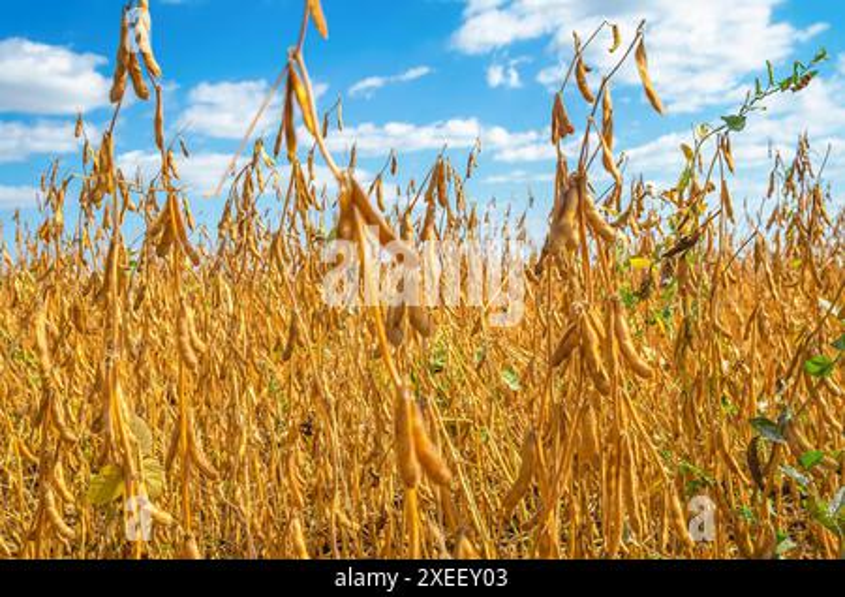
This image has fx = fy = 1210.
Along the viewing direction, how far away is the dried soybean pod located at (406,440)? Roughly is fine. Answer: Around 59 centimetres.
